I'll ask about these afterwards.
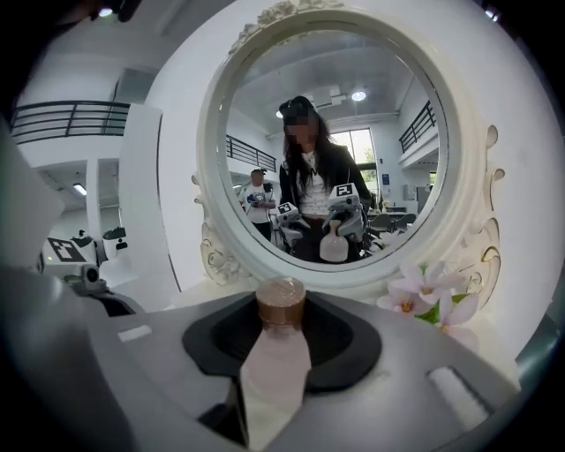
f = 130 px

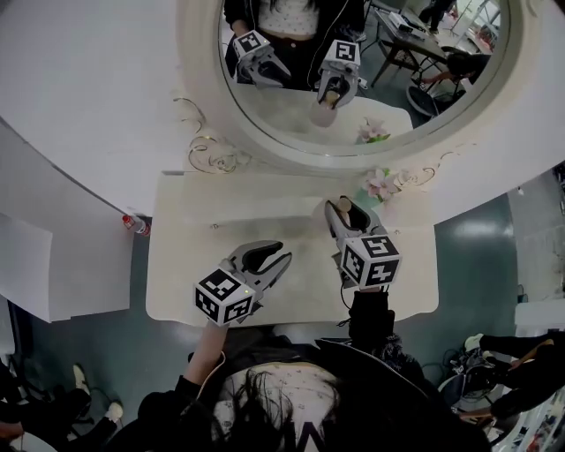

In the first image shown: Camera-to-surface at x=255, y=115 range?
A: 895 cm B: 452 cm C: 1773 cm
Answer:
B
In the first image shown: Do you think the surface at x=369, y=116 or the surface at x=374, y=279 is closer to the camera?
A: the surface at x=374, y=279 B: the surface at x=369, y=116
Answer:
A
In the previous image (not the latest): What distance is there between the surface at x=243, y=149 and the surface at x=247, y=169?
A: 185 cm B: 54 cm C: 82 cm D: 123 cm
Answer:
C
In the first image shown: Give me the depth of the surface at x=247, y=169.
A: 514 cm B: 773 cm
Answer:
A
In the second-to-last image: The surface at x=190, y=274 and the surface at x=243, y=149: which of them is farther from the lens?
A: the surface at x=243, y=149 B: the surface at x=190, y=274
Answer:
A
